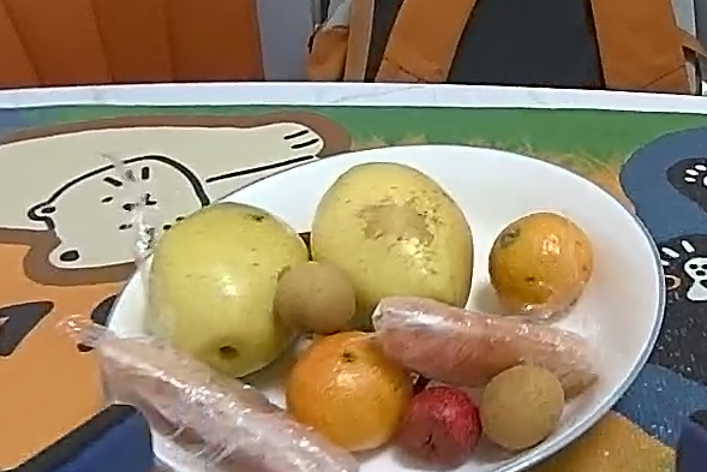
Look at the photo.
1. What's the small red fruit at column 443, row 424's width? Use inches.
approx. 1.0 in
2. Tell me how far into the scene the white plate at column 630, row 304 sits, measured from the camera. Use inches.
approx. 12.0 in
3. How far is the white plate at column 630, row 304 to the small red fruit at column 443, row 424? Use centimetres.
approx. 7.9 cm
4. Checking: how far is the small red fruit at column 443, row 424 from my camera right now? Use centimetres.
approx. 27.9 cm
